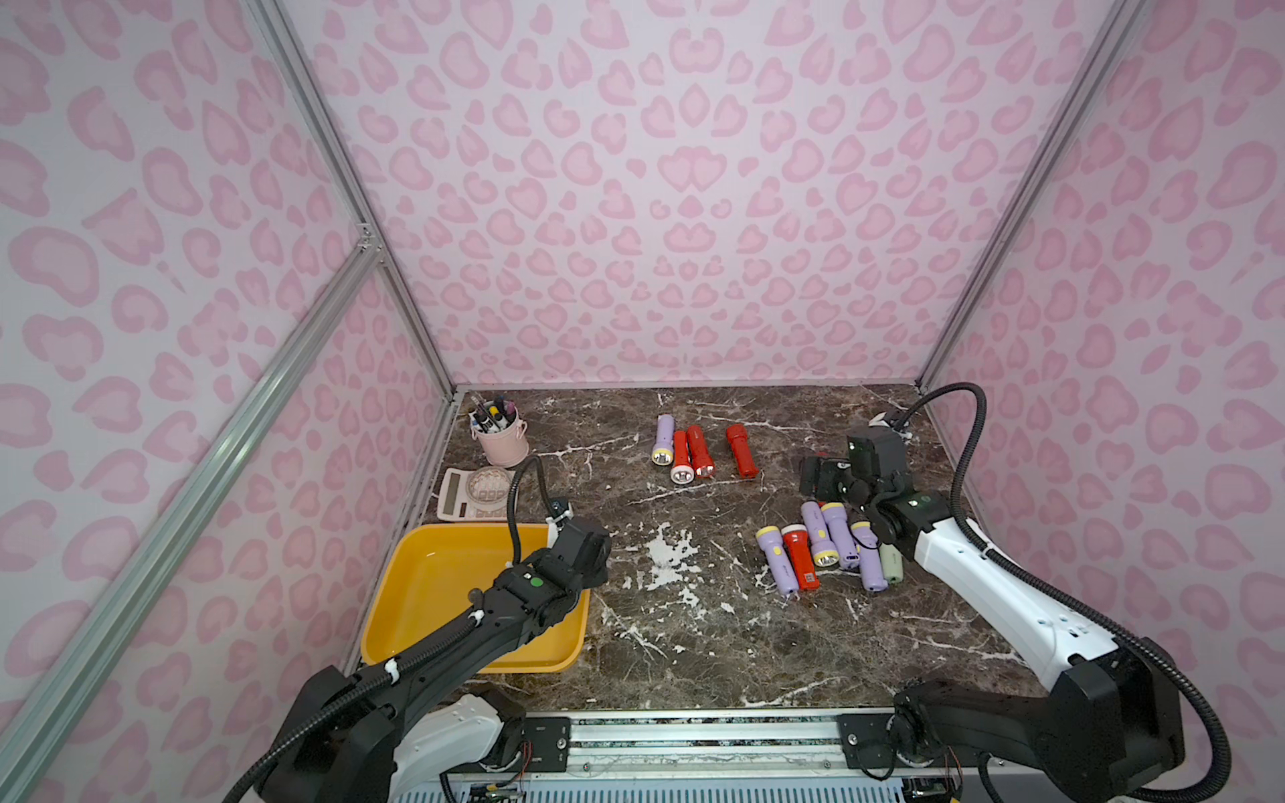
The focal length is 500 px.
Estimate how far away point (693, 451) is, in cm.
107.1
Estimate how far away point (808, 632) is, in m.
0.86
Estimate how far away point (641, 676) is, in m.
0.81
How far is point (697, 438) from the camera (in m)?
1.08
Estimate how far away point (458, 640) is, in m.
0.51
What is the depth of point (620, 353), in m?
1.20
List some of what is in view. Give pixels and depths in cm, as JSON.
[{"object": "red flashlight", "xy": [736, 433], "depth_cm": 109.9}, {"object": "red flashlight front", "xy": [799, 548], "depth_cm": 92.9}, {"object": "purple flashlight", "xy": [769, 539], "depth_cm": 93.2}, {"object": "pink pen cup", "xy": [506, 448], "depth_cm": 105.6}]
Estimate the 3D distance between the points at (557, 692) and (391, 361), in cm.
73.1
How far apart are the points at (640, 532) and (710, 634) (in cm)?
22.8
